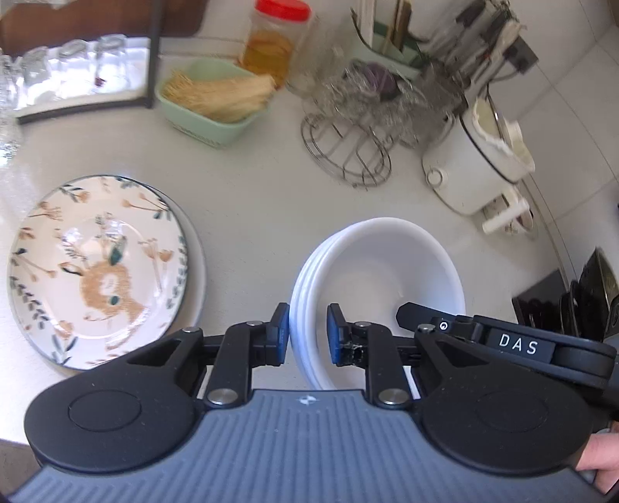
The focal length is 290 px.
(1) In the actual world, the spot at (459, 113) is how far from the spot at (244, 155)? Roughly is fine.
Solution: 0.40 m
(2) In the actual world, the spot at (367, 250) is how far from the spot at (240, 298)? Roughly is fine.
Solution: 0.16 m
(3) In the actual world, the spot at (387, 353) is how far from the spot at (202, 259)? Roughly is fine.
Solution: 0.21 m
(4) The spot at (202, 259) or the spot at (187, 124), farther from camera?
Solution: the spot at (187, 124)
